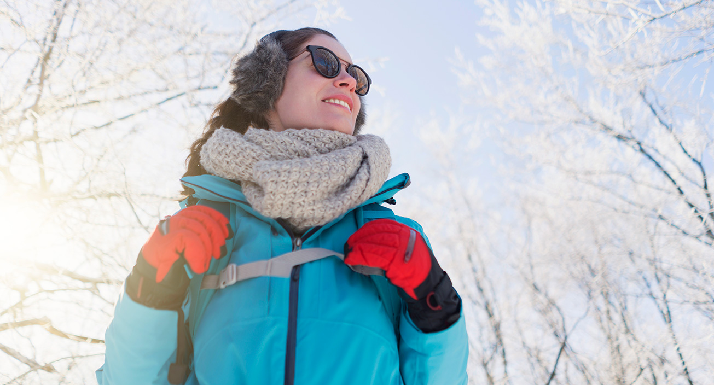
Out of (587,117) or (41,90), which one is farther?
(587,117)

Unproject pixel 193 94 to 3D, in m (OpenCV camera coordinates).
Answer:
(-1.71, -1.03, 4.30)

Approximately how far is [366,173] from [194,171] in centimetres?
88

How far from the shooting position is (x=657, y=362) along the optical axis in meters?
5.53

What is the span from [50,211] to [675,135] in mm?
6964

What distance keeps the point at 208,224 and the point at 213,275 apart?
195mm

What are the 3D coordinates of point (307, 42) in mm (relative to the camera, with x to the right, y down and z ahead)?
(-227, -691, 1889)

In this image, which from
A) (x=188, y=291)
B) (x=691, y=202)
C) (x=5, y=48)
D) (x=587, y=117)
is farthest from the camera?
(x=587, y=117)

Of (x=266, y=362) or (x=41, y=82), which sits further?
(x=41, y=82)

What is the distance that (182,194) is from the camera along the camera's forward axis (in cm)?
177

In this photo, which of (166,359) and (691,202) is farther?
(691,202)

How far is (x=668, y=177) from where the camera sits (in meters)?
5.29

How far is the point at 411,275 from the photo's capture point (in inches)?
45.4

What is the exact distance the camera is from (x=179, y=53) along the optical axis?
13.6 ft

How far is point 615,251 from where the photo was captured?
6581 mm

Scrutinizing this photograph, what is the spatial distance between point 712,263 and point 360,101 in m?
5.20

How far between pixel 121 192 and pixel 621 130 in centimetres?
616

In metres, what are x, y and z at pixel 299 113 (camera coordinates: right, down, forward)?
(-0.23, -0.32, 1.65)

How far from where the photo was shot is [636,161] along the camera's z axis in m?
5.67

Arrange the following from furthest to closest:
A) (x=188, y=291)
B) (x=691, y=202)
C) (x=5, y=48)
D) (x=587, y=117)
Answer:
(x=587, y=117)
(x=691, y=202)
(x=5, y=48)
(x=188, y=291)

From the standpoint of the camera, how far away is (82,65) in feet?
10.8

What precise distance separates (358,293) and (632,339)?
6.69 metres

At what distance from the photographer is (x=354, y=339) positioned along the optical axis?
3.62ft
